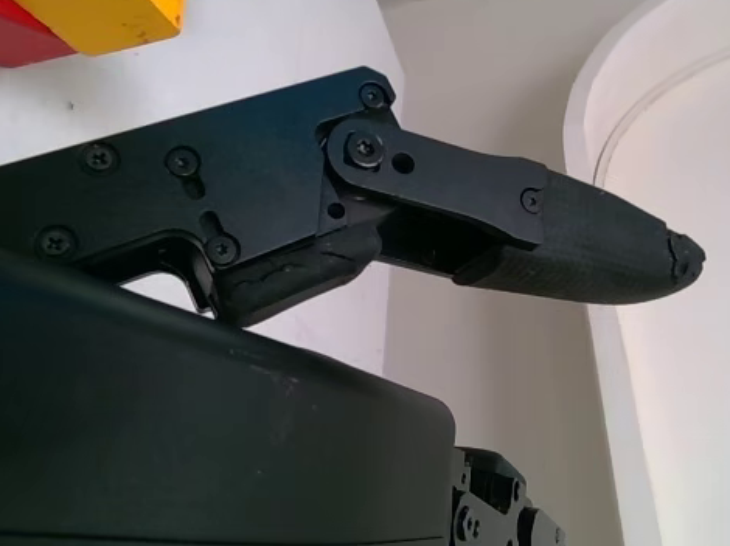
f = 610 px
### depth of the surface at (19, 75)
about 11.5 inches

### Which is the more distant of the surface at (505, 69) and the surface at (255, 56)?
the surface at (505, 69)

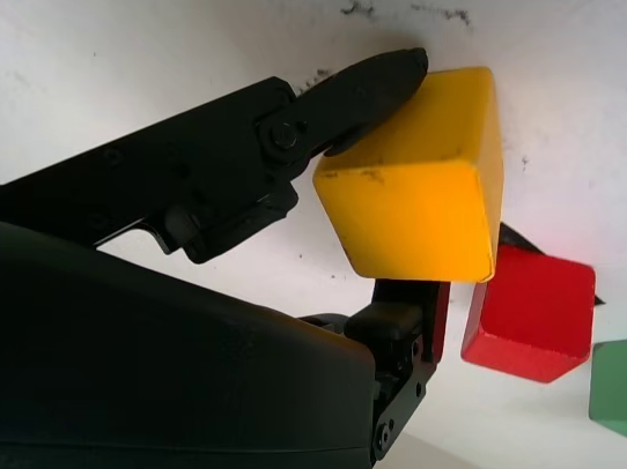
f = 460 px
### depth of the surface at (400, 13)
about 5.4 inches

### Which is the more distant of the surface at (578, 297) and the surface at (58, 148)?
the surface at (58, 148)

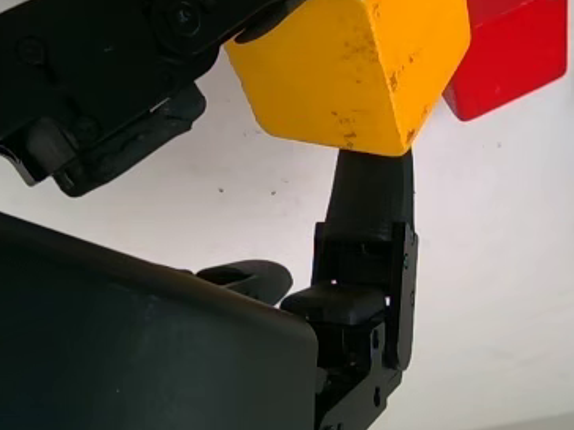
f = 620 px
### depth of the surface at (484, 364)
about 24.7 inches

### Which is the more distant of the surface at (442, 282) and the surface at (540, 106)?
the surface at (442, 282)

